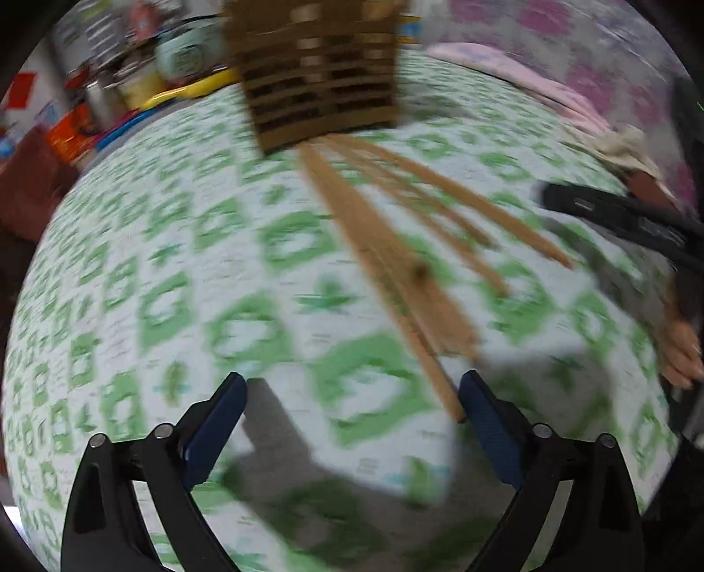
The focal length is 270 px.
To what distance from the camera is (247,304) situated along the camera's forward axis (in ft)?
0.44

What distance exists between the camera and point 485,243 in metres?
0.15

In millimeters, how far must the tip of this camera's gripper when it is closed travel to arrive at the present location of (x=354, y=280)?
46

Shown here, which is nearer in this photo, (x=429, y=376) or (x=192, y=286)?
(x=429, y=376)

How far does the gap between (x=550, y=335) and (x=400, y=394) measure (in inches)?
3.56

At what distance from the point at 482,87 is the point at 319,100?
34.0cm

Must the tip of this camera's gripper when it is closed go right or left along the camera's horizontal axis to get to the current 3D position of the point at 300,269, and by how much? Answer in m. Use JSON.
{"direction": "left", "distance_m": 0.028}

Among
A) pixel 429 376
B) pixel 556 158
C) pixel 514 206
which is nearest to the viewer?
pixel 429 376

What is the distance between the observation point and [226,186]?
0.619 feet

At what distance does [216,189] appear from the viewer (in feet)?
0.62

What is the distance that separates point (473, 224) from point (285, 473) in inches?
6.83

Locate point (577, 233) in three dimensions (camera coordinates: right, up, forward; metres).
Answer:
(0.177, 0.052, 0.154)

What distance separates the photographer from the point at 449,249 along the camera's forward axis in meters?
0.15

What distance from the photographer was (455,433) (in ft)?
0.33

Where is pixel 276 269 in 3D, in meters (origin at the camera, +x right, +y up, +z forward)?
(-0.043, 0.017, 0.145)

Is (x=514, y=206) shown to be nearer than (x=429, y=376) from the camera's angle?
No

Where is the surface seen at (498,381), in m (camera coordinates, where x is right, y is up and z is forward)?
(0.068, -0.038, 0.110)

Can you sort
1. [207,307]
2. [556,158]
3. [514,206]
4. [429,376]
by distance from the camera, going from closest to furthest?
[429,376] < [207,307] < [514,206] < [556,158]

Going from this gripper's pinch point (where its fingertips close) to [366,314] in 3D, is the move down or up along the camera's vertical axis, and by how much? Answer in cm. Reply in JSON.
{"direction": "up", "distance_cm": 2.8}

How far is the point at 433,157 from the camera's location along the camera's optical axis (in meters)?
0.19

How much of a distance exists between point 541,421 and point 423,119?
28.1 centimetres

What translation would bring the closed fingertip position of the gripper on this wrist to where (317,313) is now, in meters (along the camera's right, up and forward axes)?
(-0.017, 0.028, 0.001)

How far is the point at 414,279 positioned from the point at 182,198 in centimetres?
19.9

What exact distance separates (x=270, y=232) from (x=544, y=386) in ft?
0.58

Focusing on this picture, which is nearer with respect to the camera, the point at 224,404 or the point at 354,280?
the point at 224,404

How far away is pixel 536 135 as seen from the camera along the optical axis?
230mm

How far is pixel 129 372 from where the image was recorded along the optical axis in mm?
115
